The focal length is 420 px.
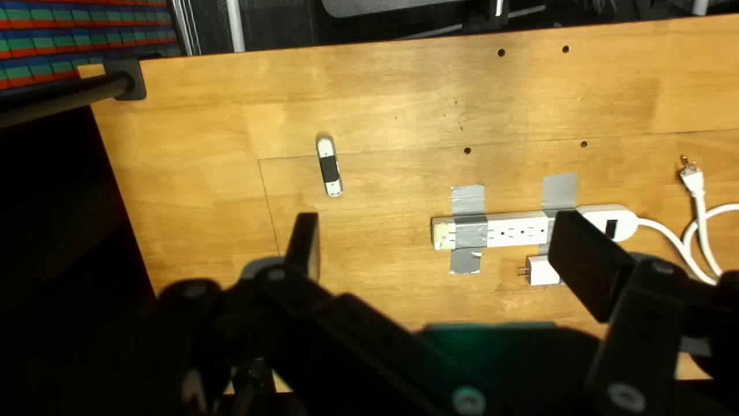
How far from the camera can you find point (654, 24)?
1.714ft

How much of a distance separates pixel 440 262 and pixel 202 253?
0.386 meters

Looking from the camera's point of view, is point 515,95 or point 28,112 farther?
point 515,95

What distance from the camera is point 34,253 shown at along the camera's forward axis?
512 millimetres

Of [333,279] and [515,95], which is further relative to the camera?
[333,279]

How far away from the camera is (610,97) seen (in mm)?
557

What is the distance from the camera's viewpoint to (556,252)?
156 mm

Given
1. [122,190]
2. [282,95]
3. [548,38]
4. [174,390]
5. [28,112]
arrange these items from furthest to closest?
[122,190] > [282,95] > [548,38] > [28,112] > [174,390]

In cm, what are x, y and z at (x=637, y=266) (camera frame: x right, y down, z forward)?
(7.0, 1.5, 11.2)

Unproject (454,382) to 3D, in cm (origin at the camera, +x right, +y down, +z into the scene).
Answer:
(1.4, 2.8, 6.9)

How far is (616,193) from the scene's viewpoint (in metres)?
0.605

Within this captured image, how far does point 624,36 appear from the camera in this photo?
528mm

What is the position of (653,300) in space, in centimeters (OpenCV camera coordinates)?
(6.1, 2.0, 9.2)

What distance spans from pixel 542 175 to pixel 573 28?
0.636 ft

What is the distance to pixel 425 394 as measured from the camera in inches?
2.66

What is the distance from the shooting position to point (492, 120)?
22.79 inches

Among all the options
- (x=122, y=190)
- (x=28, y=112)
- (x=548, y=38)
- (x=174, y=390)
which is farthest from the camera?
(x=122, y=190)

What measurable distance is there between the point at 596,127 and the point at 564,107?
0.053m

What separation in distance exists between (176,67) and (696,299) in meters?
0.633

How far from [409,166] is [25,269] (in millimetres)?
491

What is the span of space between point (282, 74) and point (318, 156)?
12.2 cm

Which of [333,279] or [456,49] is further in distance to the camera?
[333,279]

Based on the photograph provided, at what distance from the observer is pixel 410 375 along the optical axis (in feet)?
0.231
